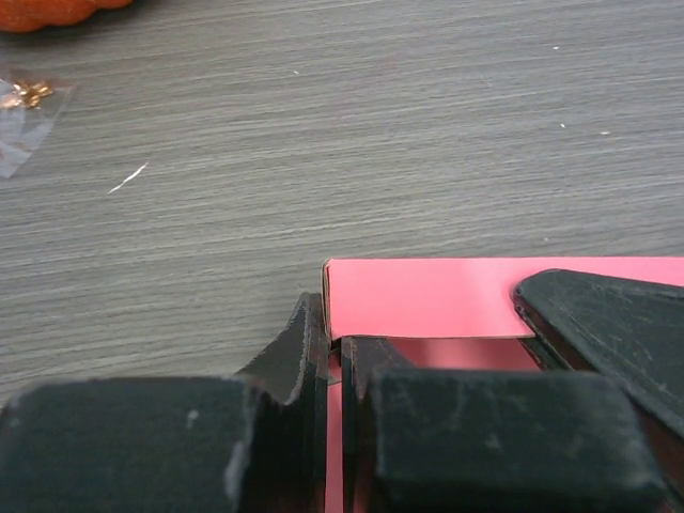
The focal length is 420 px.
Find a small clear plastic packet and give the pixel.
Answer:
(21, 113)

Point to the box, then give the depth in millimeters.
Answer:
[428, 296], 111 millimeters

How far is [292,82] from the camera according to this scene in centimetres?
24.4

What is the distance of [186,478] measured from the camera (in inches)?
1.15

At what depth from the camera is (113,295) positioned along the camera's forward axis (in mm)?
199

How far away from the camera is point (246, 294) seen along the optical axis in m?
0.196

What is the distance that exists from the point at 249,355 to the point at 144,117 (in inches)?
6.08

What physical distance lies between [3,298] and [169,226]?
8.5 cm

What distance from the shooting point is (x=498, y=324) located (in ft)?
0.342

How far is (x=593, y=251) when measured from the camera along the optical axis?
19.5 cm

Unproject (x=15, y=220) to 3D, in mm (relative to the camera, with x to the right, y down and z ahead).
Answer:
(-172, -20, 218)

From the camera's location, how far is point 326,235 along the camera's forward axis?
8.07 inches

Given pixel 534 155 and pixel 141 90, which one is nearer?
pixel 534 155

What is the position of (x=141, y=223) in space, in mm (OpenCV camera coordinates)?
(-103, -18, 213)

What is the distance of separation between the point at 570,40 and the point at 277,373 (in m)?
0.268

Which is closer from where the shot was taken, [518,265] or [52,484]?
[52,484]

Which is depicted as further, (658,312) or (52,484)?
(658,312)

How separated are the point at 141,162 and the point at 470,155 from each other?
0.580ft

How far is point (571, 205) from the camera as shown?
0.205 metres
